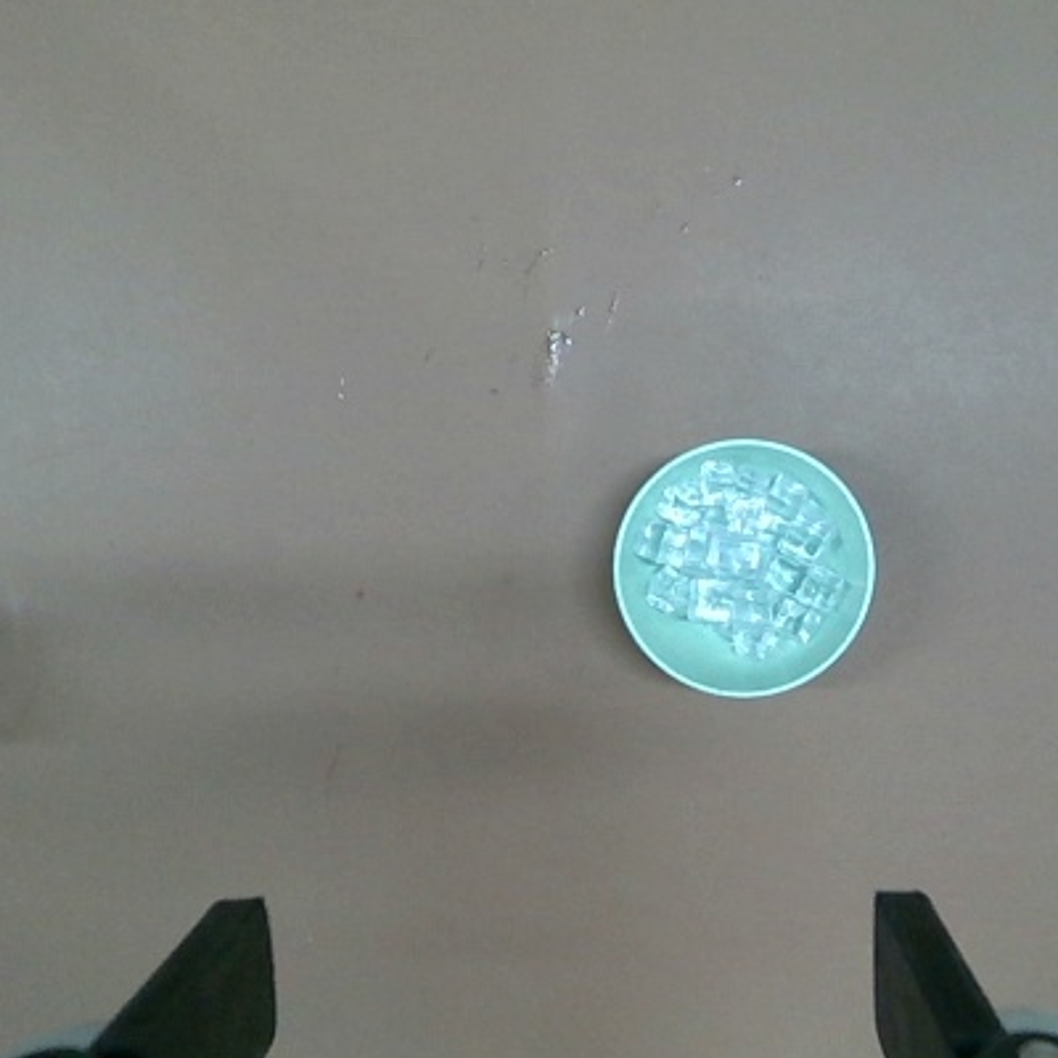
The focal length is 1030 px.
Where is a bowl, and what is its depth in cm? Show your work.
Location: (683, 649)
Opposite edges: (614, 568), (874, 568)
Size in pixels = 874 - 614 = 260 px
Physical size ≈ 13.7 cm
Depth = focal length · physical size / size in pixels = 1030 · 13.7 / 260 = 54.3 cm
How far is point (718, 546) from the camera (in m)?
0.558
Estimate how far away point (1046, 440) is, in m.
0.567
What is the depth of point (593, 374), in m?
0.575
